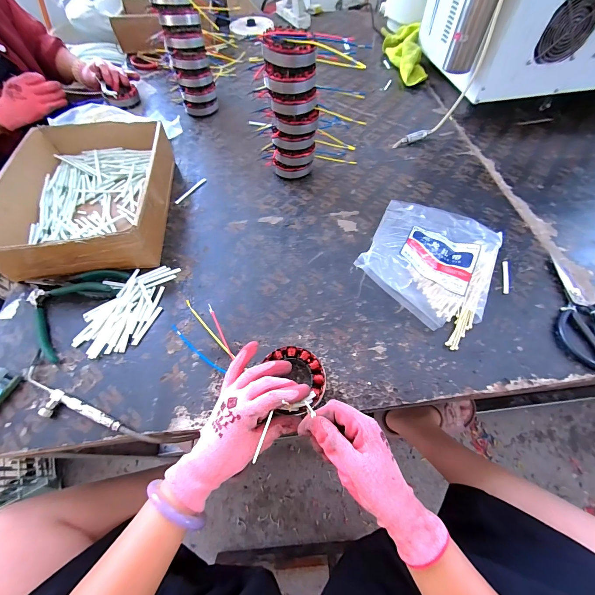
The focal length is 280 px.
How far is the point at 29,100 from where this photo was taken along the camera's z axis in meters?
0.66

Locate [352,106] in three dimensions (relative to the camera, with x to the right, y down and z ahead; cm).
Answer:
(15.1, -52.2, 76.6)

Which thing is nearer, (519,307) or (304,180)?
(519,307)

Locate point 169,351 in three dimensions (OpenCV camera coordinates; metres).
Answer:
(-0.185, 0.078, 0.404)

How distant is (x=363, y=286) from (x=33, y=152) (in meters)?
0.65

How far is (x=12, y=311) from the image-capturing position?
43.3 centimetres

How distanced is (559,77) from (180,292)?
3.180 feet

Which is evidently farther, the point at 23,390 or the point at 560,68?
the point at 560,68

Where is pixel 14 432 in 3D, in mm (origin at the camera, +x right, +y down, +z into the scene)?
(-351, 167, 348)

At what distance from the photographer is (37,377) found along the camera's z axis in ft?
1.25

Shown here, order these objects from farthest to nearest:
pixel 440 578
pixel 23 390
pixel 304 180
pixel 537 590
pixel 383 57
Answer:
pixel 383 57
pixel 304 180
pixel 23 390
pixel 537 590
pixel 440 578

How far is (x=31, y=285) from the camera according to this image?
0.44 m

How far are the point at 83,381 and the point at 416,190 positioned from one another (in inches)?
26.09

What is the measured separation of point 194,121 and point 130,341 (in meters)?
0.61

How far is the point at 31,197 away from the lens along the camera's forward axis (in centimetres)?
49.6

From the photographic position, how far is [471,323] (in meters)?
0.42

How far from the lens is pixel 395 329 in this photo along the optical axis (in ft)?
1.38

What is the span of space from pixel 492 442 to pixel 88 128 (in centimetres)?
131.9

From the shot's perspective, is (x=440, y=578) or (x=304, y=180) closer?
(x=440, y=578)

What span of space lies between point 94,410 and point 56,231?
0.34 metres

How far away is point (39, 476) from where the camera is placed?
68.7 centimetres

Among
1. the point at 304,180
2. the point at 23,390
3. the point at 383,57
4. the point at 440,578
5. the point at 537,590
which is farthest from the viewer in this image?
the point at 383,57

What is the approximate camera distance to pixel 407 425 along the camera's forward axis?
62.5cm
